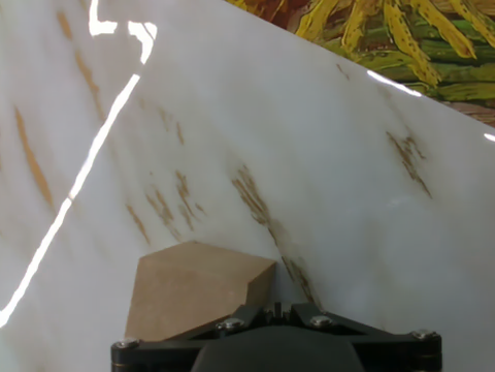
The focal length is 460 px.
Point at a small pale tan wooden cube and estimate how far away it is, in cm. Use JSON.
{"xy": [197, 279], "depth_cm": 22.7}
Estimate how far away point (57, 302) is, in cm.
31.2
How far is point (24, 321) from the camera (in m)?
0.317
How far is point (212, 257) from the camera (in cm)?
25.8
